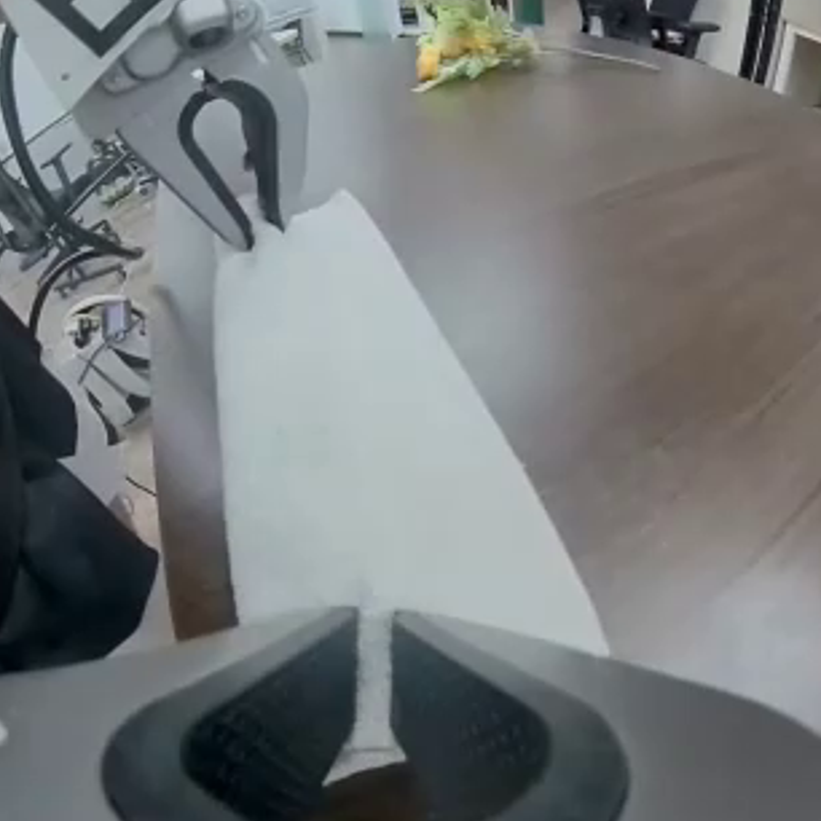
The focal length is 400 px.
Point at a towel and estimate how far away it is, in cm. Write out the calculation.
Position in the image: (344, 406)
Opposite edges: (229, 548), (489, 413)
Apparent size = √((489 - 229)² + (548 - 413)²) = 293 px
Physical size ≈ 11.1 cm
Depth = focal length × physical size / apparent size = 400 × 11.1 / 293 = 15.2 cm
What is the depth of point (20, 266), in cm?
225.4
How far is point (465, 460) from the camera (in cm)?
14.5
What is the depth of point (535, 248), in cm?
20.4
